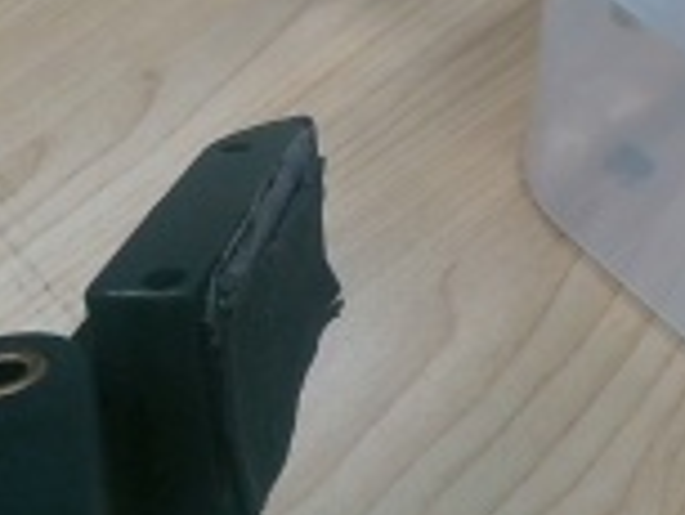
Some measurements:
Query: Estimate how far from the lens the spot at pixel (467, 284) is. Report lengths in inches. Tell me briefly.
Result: Its depth is about 9.1 inches.
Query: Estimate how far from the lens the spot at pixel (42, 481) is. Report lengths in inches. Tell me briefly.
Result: Its depth is about 2.6 inches.
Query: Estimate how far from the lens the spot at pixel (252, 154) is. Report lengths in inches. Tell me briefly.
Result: Its depth is about 3.9 inches.
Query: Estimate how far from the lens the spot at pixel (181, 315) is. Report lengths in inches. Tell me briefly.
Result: Its depth is about 3.0 inches.
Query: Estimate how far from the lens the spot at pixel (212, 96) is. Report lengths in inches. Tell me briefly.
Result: Its depth is about 10.3 inches.
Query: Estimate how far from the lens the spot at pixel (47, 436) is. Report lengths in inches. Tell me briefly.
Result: Its depth is about 2.8 inches.
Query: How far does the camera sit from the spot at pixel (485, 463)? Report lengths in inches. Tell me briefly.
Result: It's about 8.3 inches away.
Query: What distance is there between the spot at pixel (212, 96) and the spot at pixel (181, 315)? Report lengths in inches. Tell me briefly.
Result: My estimate is 7.5 inches.
